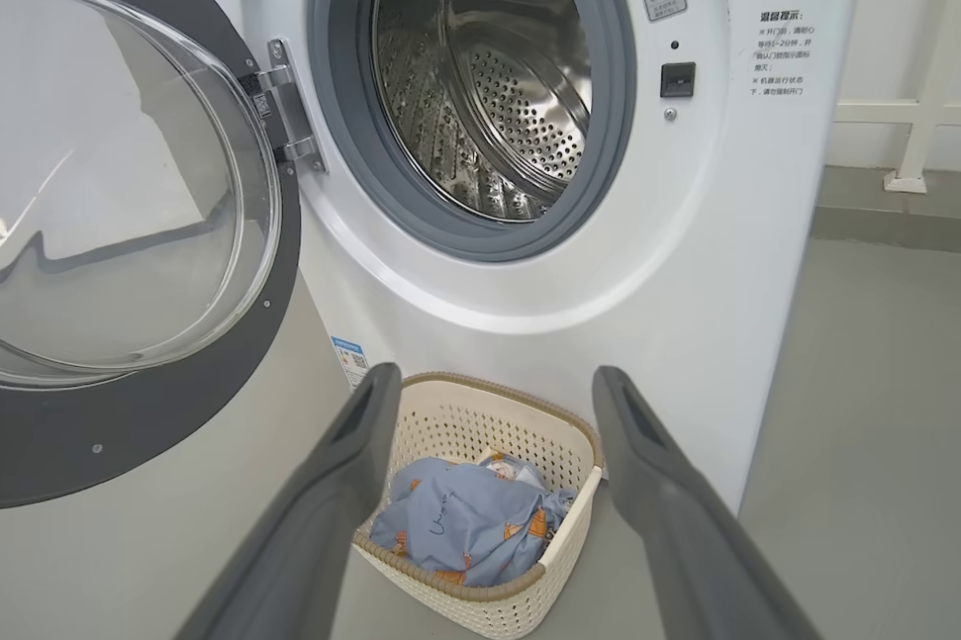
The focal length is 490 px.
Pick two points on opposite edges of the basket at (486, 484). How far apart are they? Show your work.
Physical size ≈ 22.8 cm
Edge pixels: (444, 616), (516, 392)
Size in pixels = √((516 - 444)² + (616 - 392)²) = 235 px
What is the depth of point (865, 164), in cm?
97.1
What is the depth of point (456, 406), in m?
0.605
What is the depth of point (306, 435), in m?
0.730
